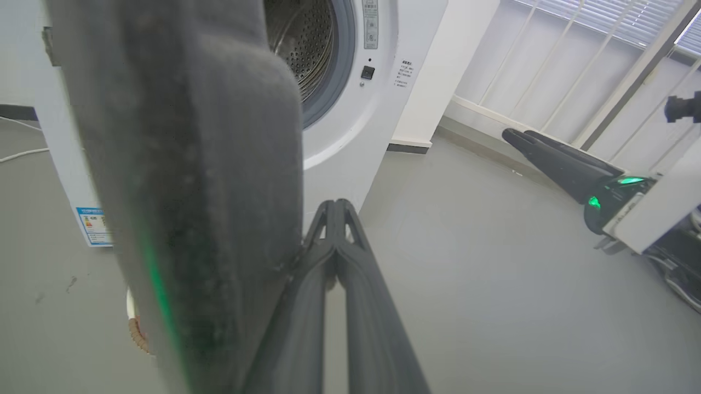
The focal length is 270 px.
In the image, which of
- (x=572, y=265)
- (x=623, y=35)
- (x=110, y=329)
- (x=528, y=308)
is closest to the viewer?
(x=110, y=329)

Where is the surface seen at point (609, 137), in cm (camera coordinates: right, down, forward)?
(152.6, -30.6, 148.9)

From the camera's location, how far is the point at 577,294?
2.963ft

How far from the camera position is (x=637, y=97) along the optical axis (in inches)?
53.30

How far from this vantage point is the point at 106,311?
495 millimetres

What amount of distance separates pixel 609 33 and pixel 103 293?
7.449 feet

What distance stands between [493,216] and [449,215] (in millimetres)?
241

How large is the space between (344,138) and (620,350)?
40.88 inches

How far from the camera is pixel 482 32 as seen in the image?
1.136 metres

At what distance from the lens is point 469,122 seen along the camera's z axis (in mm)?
1887

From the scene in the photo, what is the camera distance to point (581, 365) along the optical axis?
68.1cm

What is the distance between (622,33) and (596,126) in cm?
49.2

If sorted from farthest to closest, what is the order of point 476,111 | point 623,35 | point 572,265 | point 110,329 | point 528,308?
point 476,111 → point 623,35 → point 572,265 → point 528,308 → point 110,329

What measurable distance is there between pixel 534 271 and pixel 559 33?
1363mm

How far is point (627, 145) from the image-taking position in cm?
145.4

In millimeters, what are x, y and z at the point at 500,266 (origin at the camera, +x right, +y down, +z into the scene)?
(529, 267, 915)

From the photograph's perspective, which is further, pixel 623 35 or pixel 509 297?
pixel 623 35

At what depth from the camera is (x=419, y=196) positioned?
1137mm

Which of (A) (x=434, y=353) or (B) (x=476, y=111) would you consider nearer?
(A) (x=434, y=353)

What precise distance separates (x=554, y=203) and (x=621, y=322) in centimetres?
71.6

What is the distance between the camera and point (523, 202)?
1345 mm

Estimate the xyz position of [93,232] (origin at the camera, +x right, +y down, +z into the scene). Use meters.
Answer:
(-0.518, 0.089, 0.531)

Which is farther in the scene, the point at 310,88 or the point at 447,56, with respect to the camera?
the point at 447,56
